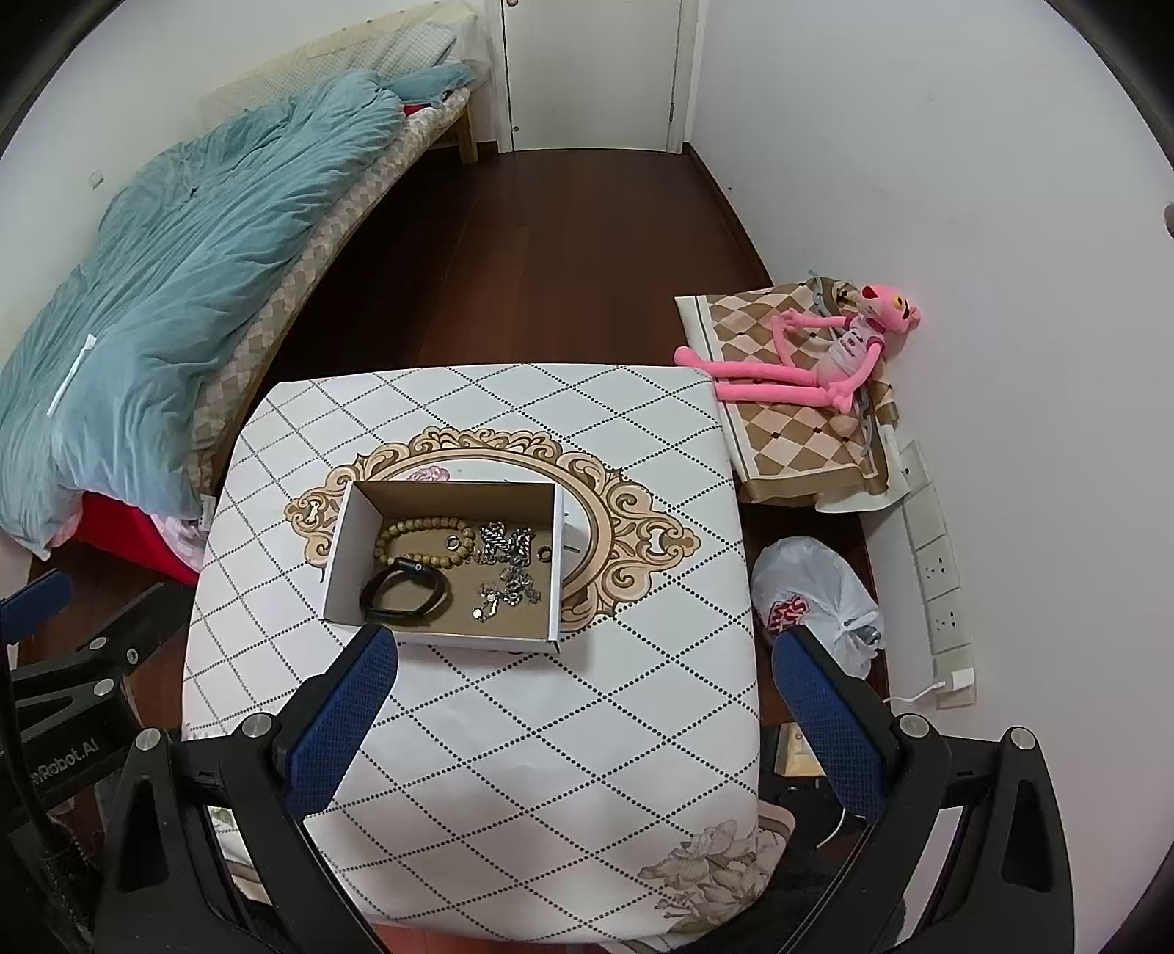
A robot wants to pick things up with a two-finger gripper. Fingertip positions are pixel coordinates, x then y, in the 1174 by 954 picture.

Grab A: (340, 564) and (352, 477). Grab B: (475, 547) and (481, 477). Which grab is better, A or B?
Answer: B

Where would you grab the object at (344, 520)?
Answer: [[408, 588], [412, 546]]

